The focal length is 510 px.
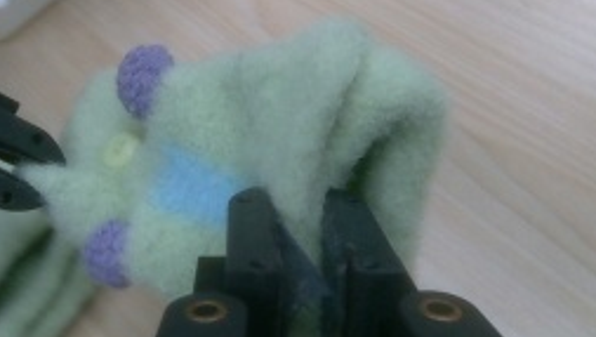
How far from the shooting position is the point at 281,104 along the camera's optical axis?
9.4 cm

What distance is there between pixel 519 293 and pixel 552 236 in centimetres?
2.4

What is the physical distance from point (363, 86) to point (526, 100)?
0.456 ft

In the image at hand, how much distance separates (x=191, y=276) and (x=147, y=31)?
17.8cm

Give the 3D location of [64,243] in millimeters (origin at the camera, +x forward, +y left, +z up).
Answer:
(169, 81, -26)

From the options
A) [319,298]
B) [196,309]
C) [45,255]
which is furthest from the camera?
[45,255]

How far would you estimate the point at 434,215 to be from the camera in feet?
0.61

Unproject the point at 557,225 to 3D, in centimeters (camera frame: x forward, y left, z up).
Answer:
(18.2, -8.7, -1.9)

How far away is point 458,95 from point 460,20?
1.55 inches

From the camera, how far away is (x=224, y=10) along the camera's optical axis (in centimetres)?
24.4

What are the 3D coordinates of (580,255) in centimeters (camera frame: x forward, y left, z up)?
(17.6, -9.2, -2.9)

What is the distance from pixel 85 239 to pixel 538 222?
147 mm

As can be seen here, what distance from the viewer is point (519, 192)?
7.42 inches

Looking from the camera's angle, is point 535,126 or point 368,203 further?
point 535,126

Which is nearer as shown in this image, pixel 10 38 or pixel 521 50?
pixel 521 50

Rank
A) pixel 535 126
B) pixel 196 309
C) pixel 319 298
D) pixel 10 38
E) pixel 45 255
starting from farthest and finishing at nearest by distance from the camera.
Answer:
pixel 10 38 > pixel 535 126 > pixel 45 255 > pixel 319 298 > pixel 196 309

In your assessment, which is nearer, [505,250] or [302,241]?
[302,241]

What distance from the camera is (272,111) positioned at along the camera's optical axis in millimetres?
95

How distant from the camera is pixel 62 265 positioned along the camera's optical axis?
0.17 meters

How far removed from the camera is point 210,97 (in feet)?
0.33

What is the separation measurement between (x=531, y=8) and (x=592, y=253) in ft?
0.35

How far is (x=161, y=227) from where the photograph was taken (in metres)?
0.10

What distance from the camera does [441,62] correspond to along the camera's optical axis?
21.8cm
